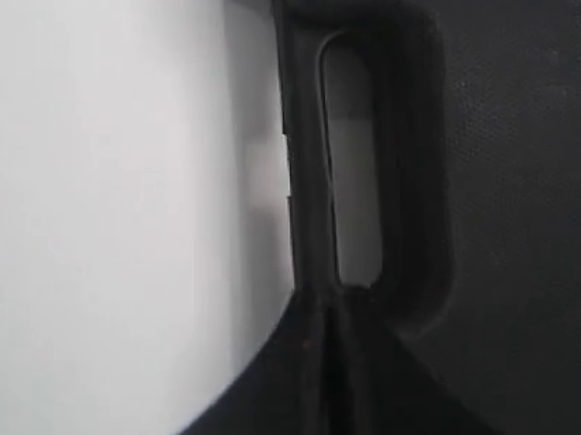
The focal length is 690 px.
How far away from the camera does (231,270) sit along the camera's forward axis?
279mm

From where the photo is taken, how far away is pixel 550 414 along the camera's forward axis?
9.39 inches

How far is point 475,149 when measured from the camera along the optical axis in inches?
9.29

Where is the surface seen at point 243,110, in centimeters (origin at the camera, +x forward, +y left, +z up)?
(27.9, 1.9, 4.3)

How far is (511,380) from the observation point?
23.6 cm

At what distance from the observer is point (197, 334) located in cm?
27.6

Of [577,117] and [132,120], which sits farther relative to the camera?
[132,120]

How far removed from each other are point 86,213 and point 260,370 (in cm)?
19.4

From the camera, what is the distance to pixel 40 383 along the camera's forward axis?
0.266 metres

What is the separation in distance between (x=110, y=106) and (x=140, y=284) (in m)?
0.069

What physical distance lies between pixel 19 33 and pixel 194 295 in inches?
4.68

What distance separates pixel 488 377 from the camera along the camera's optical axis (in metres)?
0.234

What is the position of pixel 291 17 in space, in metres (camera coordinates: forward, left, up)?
(0.242, 0.000, 0.070)

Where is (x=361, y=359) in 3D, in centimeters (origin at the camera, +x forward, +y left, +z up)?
(9.1, -0.9, -1.8)

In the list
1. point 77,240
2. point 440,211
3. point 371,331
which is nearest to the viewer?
point 371,331

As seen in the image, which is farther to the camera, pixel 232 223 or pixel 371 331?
pixel 232 223

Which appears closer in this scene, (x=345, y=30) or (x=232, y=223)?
(x=345, y=30)

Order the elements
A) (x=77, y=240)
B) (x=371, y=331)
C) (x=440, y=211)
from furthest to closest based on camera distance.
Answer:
(x=77, y=240)
(x=440, y=211)
(x=371, y=331)

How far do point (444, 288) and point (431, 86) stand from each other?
0.227 ft

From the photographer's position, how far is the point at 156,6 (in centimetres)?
27.3

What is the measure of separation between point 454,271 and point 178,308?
0.354 feet

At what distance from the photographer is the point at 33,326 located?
0.869 ft

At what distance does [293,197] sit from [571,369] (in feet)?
0.371
